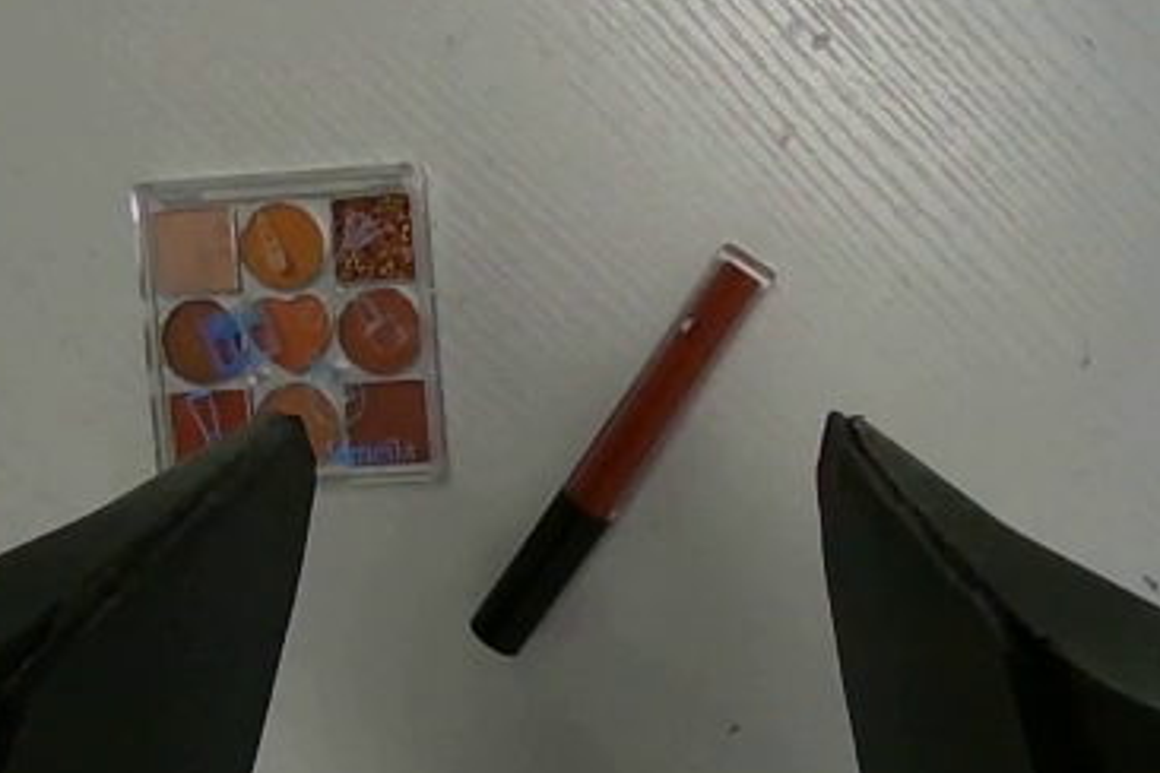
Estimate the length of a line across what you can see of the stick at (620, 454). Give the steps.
Physical size ≈ 10.5 cm
Endpoints: (489, 649), (754, 257)
Size in the image = √((754 - 489)² + (649 - 257)²) = 473 px
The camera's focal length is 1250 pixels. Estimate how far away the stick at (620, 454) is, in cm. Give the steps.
Distance = focal length · physical size / size in the image = 1250 · 10.5 / 473 = 27.7 cm
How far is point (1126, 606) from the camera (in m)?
0.09
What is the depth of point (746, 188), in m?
0.28
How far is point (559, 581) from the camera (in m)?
0.28
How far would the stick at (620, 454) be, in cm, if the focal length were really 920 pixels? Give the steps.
Distance = focal length · physical size / size in the image = 920 · 10.5 / 473 = 20.4 cm
